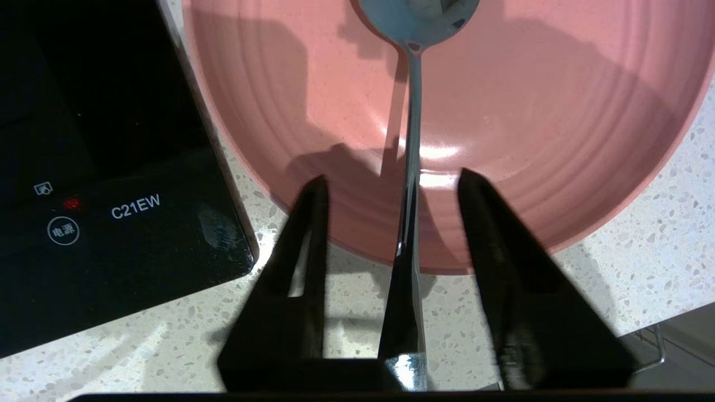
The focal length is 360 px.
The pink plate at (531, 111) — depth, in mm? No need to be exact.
163
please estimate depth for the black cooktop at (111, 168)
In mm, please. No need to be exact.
154
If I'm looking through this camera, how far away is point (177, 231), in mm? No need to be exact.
158
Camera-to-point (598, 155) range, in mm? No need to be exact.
157
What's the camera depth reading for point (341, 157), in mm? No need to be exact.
159
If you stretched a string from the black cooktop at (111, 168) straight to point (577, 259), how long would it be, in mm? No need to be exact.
218
